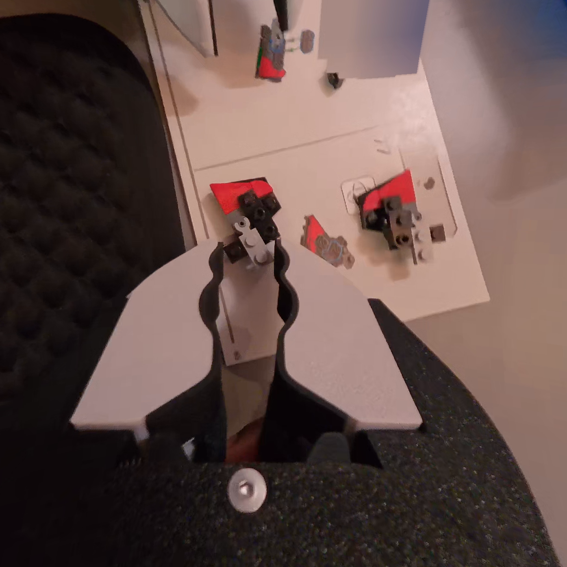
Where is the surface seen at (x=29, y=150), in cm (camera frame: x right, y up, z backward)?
(-10.6, 5.5, -12.4)

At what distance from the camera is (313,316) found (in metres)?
0.089

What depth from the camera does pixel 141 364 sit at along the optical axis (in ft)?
0.238

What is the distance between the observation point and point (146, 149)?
0.132m

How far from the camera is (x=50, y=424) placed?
6.0 cm

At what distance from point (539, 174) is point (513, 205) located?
20 mm

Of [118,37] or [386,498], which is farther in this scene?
[118,37]

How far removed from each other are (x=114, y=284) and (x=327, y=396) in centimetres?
10.0

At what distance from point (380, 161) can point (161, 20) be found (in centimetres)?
12.5

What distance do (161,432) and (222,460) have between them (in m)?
0.100

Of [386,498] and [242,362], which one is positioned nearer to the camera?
[386,498]

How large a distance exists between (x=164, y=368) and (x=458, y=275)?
0.473 feet

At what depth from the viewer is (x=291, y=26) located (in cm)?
13.0

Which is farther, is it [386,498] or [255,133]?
[255,133]

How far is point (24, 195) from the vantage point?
124 millimetres

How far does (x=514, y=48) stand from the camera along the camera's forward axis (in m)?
0.167

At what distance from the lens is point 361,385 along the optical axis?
0.073 meters

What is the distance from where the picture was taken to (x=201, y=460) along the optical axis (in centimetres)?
14.9

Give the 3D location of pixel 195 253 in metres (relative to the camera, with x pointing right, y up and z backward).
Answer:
(-0.031, 0.011, -0.112)

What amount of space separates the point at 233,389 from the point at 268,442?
0.028 m

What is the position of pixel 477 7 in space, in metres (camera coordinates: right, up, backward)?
(0.095, 0.137, -0.164)
